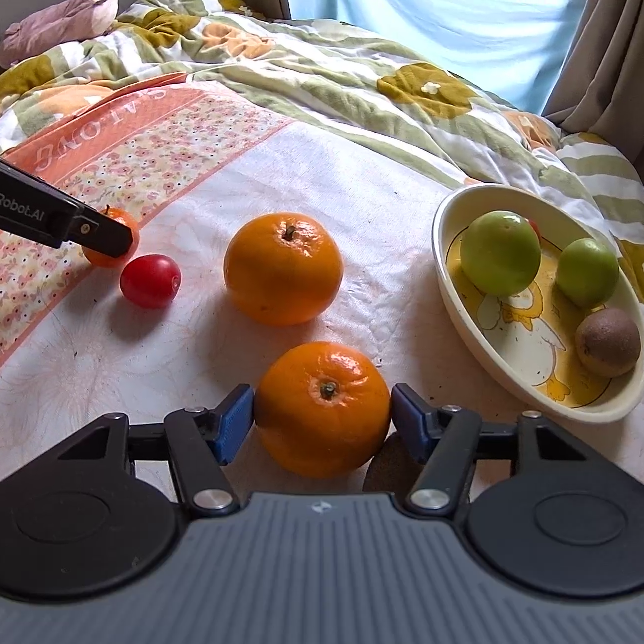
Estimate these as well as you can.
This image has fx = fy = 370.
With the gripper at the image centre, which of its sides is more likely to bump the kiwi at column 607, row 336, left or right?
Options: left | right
right
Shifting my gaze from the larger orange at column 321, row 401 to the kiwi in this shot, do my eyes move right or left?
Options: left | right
right
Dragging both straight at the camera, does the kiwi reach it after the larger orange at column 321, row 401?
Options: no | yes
yes
